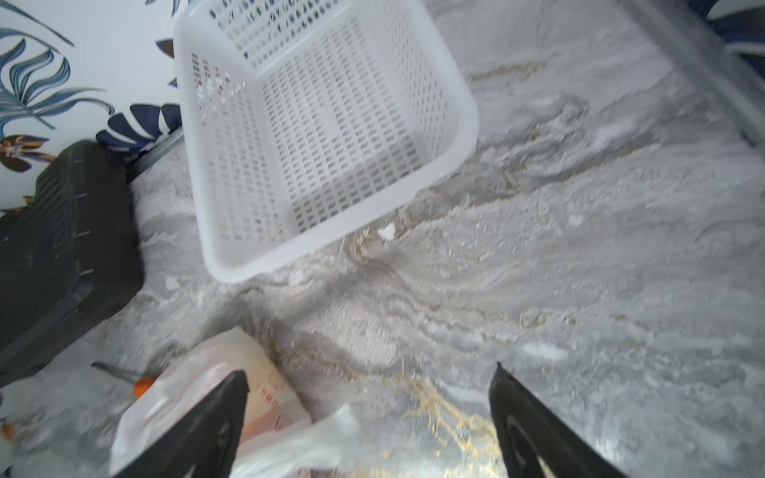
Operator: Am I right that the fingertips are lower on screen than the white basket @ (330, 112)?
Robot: yes
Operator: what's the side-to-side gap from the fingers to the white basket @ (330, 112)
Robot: 5.7 cm left
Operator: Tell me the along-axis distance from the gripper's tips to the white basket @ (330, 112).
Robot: 32.6 cm
